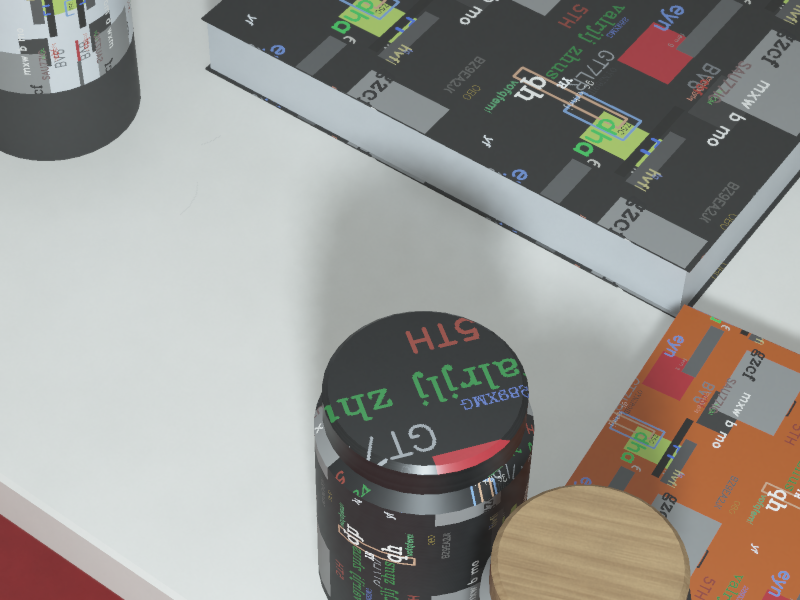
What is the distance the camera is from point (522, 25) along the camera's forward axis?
2.935ft

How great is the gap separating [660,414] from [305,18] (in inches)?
9.80

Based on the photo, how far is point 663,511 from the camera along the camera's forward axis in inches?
29.44

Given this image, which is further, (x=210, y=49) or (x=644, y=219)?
(x=210, y=49)

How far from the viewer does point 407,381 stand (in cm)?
66.5

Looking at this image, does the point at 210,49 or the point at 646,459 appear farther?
the point at 210,49

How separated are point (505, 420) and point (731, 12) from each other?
1.043 ft

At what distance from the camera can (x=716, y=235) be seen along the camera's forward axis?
815 mm

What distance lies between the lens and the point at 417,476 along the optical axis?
0.645 meters

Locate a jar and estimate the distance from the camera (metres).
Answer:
(418, 457), 0.645 metres

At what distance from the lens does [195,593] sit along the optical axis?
2.427 feet

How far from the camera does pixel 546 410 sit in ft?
2.611

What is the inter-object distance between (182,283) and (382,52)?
0.451ft

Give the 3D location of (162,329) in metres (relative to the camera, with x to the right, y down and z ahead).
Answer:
(-0.096, 0.012, 0.820)

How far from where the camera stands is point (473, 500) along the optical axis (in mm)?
658

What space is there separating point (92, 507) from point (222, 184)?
6.77 inches

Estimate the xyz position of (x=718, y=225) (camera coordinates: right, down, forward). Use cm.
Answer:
(12.8, -3.0, 81.9)

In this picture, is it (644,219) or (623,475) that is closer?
(623,475)
